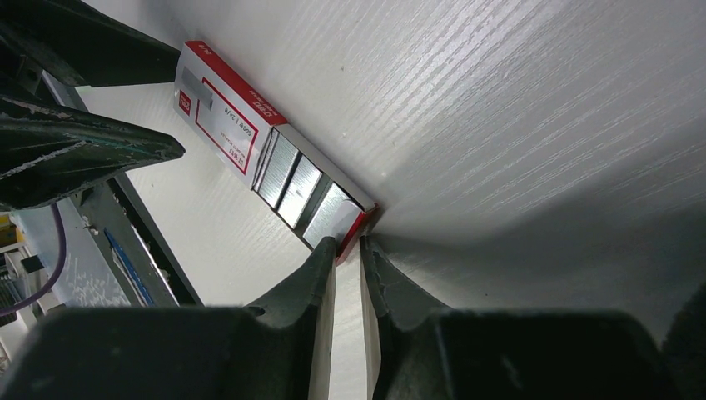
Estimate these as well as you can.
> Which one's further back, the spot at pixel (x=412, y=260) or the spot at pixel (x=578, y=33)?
As for the spot at pixel (x=412, y=260) and the spot at pixel (x=578, y=33), the farther away is the spot at pixel (x=412, y=260).
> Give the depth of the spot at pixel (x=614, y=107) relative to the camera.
The camera sees the spot at pixel (x=614, y=107) at a depth of 3.4 in.
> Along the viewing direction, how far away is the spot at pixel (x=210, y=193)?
From the viewpoint of this photo, the spot at pixel (x=210, y=193) is 8.7 in away.
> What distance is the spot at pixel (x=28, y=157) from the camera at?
The spot at pixel (x=28, y=157) has a depth from the camera of 5.8 in.
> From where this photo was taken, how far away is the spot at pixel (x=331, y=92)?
The camera sees the spot at pixel (x=331, y=92) at a depth of 5.5 in.
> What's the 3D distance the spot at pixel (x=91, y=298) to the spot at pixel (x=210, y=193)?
distance from the spot at pixel (x=91, y=298) to the spot at pixel (x=210, y=193) is roughly 16.7 in
